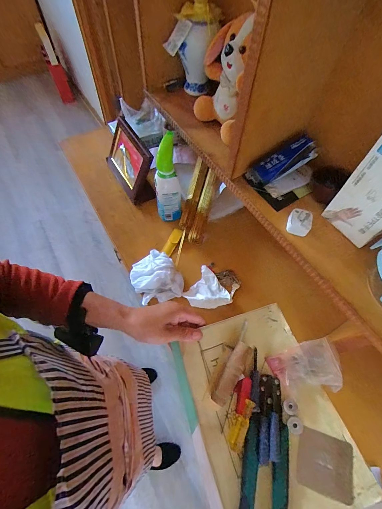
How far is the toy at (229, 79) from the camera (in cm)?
51.0
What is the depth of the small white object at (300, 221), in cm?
45.7
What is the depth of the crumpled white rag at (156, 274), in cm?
61.5
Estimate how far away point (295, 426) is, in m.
0.350
